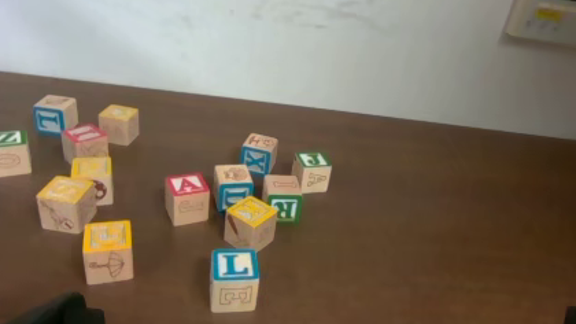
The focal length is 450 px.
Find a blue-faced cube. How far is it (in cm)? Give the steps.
Pixel: (259, 146)
Edge pixels: (242, 151), (274, 158)
Size in the image = √((274 - 242)² + (158 - 151)²) = 33 px
Real size ≈ 3.3 cm
Depth = focal length · real size / size in the image = 450 · 3.3 / 33 = 45.0 cm
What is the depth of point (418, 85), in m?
0.65
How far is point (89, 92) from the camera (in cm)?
57.4
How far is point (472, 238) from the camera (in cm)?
42.5
